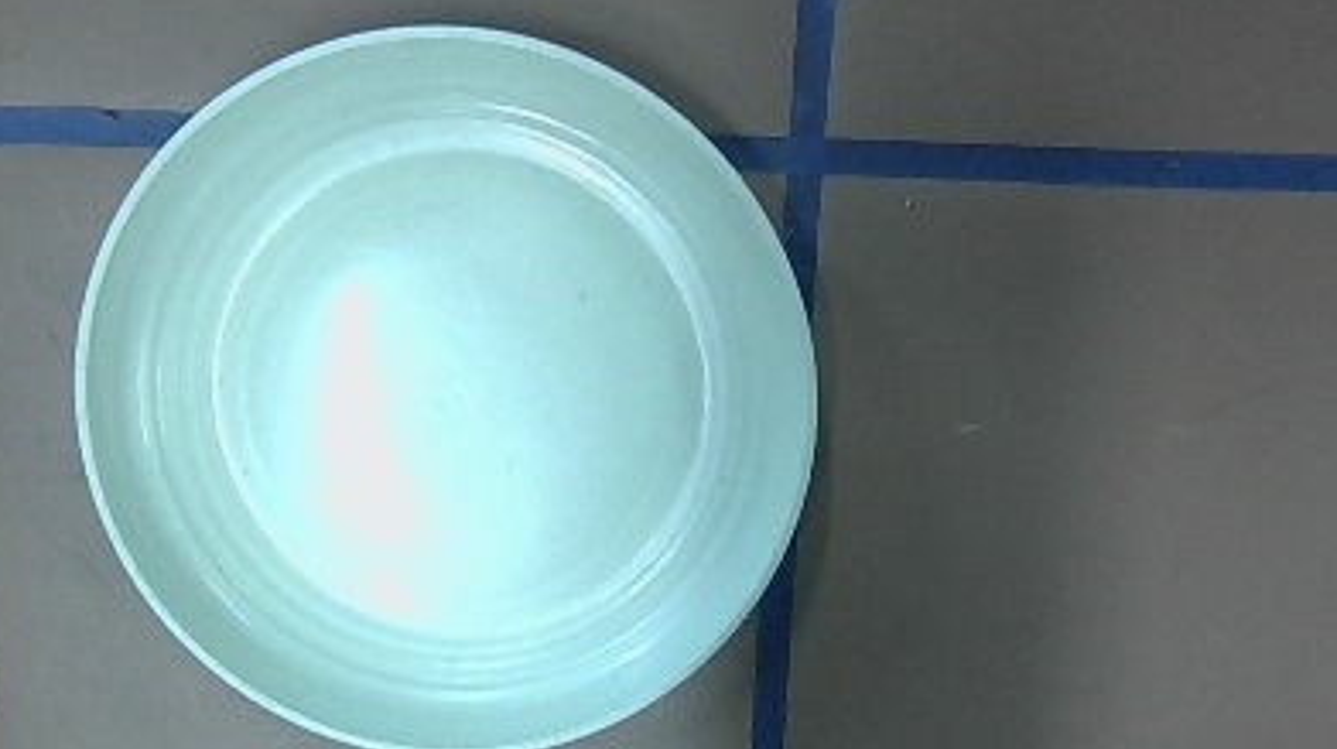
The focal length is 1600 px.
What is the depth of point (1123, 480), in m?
0.459
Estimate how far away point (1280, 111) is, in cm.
43.3
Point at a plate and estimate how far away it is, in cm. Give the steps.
Location: (446, 357)
Edge pixels: (76, 391), (812, 391)
Apparent span = 812 - 76 = 736 px
Actual span ~ 19.7 cm
Distance from the camera = focal length * actual span / apparent span = 1600 * 19.7 / 736 = 42.8 cm
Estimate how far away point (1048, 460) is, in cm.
45.8
